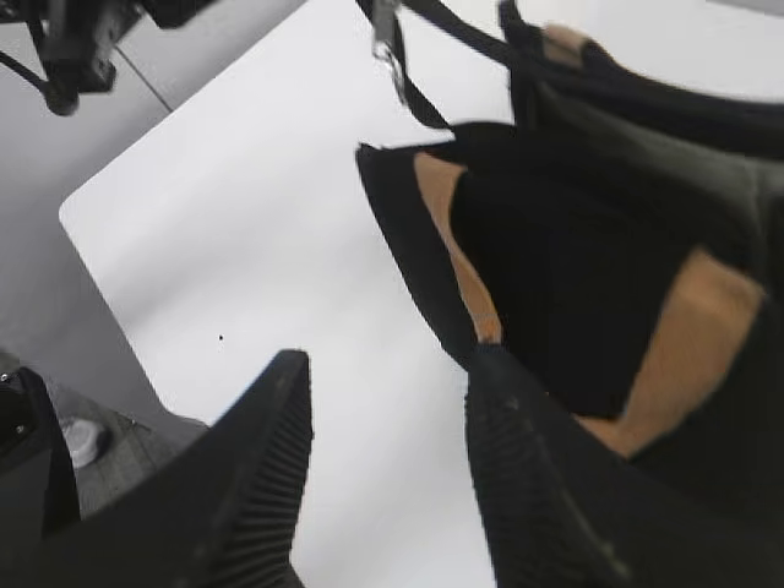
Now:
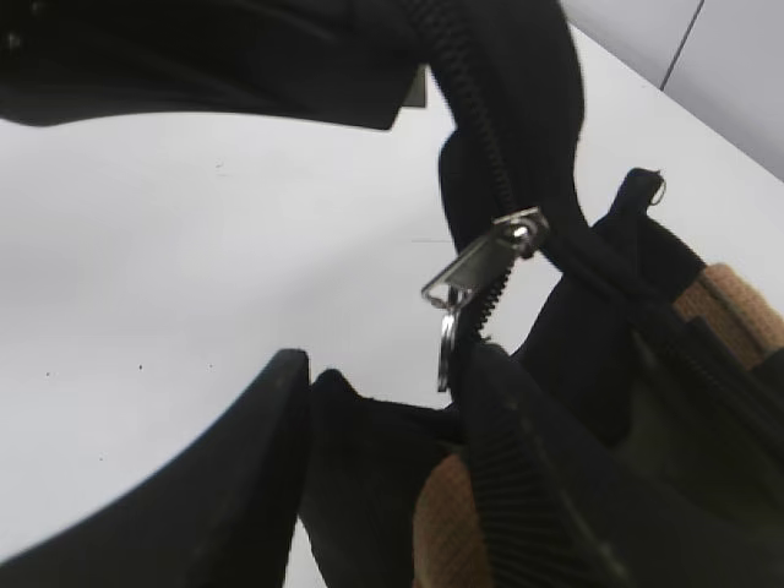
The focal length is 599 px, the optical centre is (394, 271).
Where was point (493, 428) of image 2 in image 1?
on the gripper
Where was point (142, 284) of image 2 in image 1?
[314, 241]
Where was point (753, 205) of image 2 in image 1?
[732, 42]
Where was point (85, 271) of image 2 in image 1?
[278, 246]
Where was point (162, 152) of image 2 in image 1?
[306, 165]
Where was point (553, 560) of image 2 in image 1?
on the gripper
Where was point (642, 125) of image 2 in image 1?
[634, 22]
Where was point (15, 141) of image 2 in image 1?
[219, 191]
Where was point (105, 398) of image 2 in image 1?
[309, 308]
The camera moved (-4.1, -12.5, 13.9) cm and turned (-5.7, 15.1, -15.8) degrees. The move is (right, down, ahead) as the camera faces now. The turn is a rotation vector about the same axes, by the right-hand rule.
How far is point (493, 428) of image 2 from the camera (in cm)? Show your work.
Same point in image 1: it moves with the camera, so can't triangulate
Depth ~ 9.7 cm
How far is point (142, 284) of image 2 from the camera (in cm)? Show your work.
Same point in image 1: (314, 241)
Lens distortion: small
Corrected for the turn = (314, 241) rotated by (5.7, -15.1, 15.8) degrees = (165, 131)
Shift in y = 131 - 284 = -153 px
Pixels from centre = 131 - 271 = -140 px
Depth = (focal length * move down - pixels from centre * move ahead) / shift = (599 * (-12.5) - (-140) * 13.9) / (-153) = (-7487.5 - (-1946)) / (-153) = -5541.5 / (-153) = 36.2 cm
